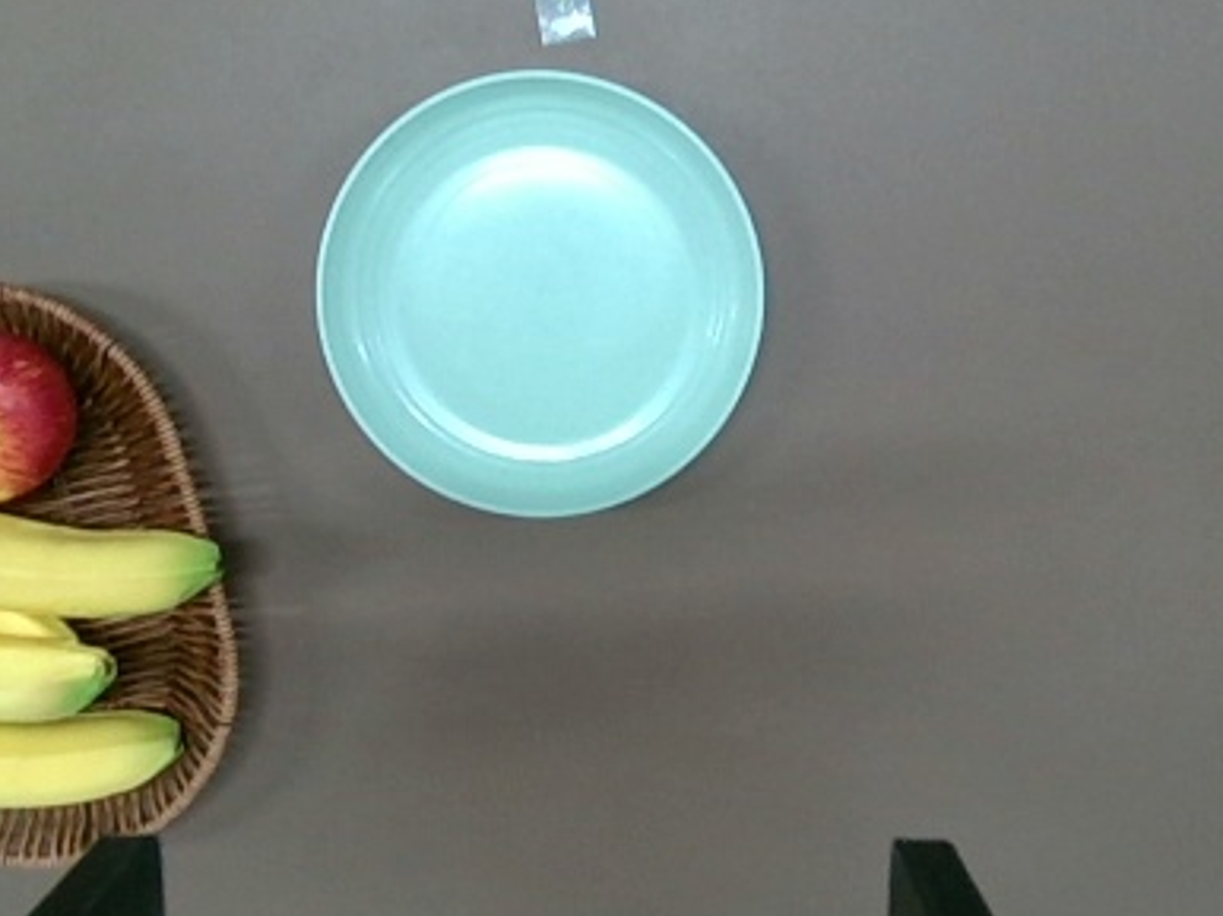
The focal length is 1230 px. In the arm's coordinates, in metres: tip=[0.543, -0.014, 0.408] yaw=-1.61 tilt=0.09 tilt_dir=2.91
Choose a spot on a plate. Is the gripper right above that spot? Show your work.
Plate: pixel (540, 258)
Where the gripper would land: (602, 375)
Gap right in the image: about -0.026 m
Gap up in the image: about 0.054 m
Image right, in the arm's axes = (cos(yaw), sin(yaw)) = (cos(-1.61), sin(-1.61)) = (-0.039, -0.999)
Image up, in the arm's axes = (-sin(yaw), cos(yaw)) = (0.999, -0.039)
Move = gap right * image right + gap up * image up = -0.026 * (-0.039, -0.999) + 0.054 * (0.999, -0.039) = (0.055, 0.024) m
New position = tip + move = (0.543, -0.014) + (0.055, 0.024) = (0.598, 0.010) m
Distance to move = sqrt(0.055^2 + 0.024^2) = 0.060 m
Lined up (within 0.02 m)? 0.060 >= 0.02, so no
